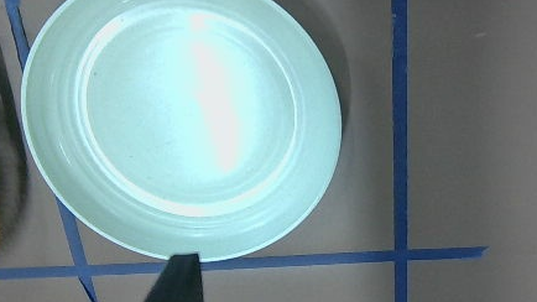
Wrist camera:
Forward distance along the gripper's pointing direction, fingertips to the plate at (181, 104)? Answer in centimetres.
22

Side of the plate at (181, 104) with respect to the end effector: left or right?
left

